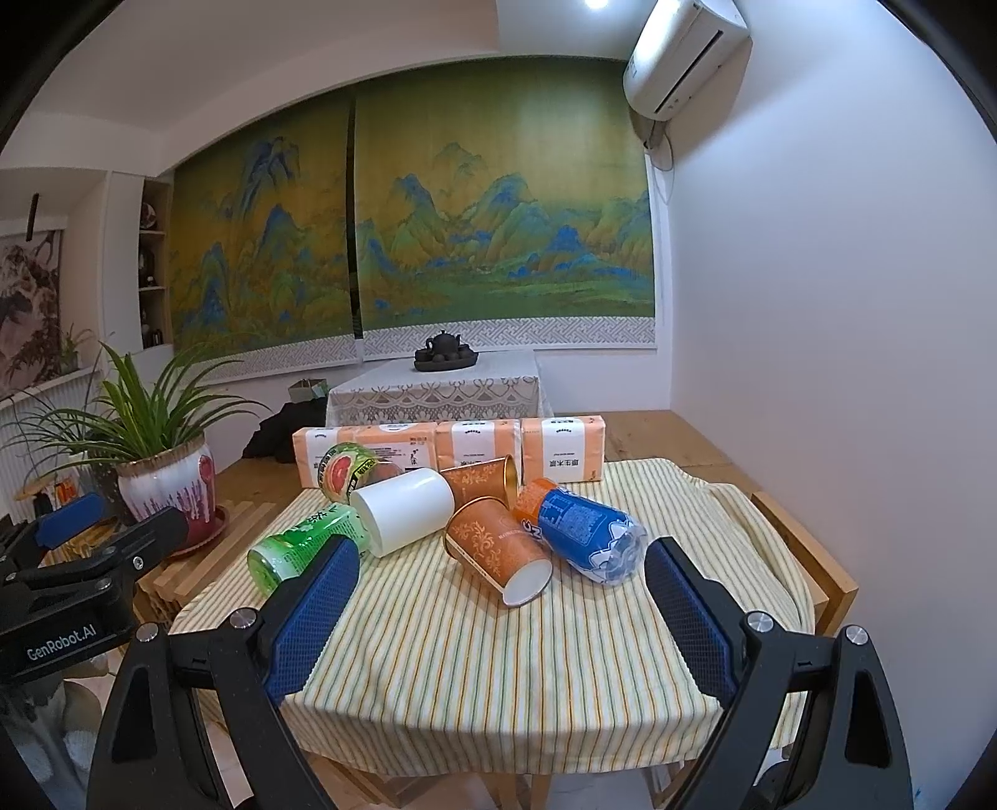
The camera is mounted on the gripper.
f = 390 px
Jaw opening for the orange paper cup at (483,538)? Probably around 5.4 cm.
Which is the more distant of the green plastic bottle and the white cylindrical container at (399,510)? Probably the white cylindrical container.
Determine whether the white cylindrical container at (399,510) is narrower than 3 cm. Write 1 for yes and 0 for no. 0
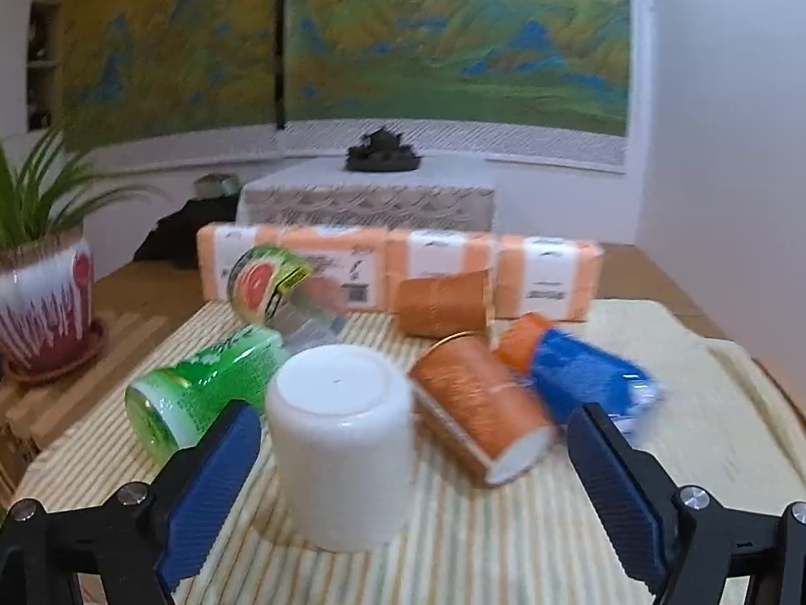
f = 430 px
Which is the more distant of the green plastic bottle and the white cylindrical container? Probably the green plastic bottle.
